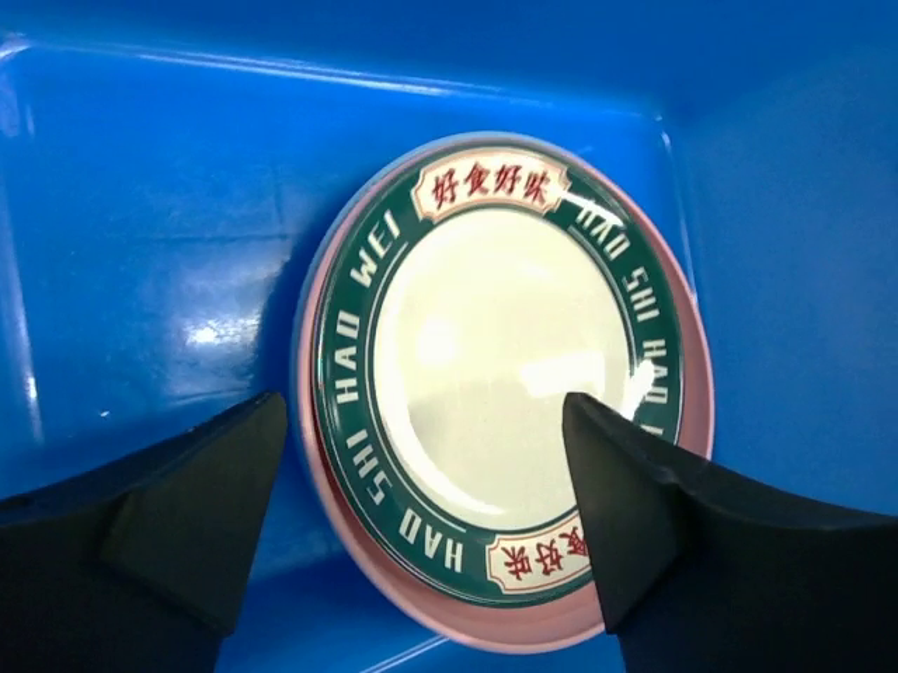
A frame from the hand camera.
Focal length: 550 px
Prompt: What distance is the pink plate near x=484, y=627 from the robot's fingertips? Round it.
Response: 0.10m

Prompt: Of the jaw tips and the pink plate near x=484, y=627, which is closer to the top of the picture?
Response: the jaw tips

